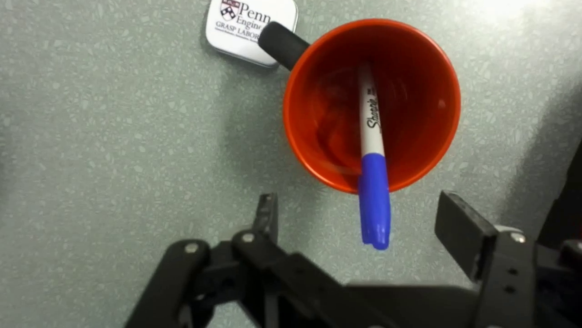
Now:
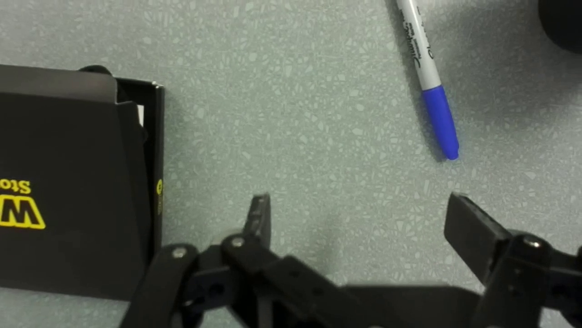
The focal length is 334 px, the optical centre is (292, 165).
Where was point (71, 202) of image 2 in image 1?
out of view
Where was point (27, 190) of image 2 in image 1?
out of view
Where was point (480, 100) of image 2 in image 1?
[241, 166]
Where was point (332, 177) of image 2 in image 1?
[113, 201]
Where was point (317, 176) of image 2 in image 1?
[100, 197]
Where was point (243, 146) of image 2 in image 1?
[39, 157]
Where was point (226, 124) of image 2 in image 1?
[26, 135]
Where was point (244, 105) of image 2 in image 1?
[44, 123]
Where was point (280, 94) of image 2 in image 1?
[75, 121]
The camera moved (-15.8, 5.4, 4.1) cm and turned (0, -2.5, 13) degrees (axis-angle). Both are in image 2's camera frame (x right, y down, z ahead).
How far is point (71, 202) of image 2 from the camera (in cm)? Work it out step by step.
Same point in image 1: out of view, so can't triangulate
Depth by eye ≈ 21.3 cm
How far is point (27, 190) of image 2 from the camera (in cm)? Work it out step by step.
Same point in image 1: out of view, so can't triangulate
Depth by eye ≈ 21.0 cm
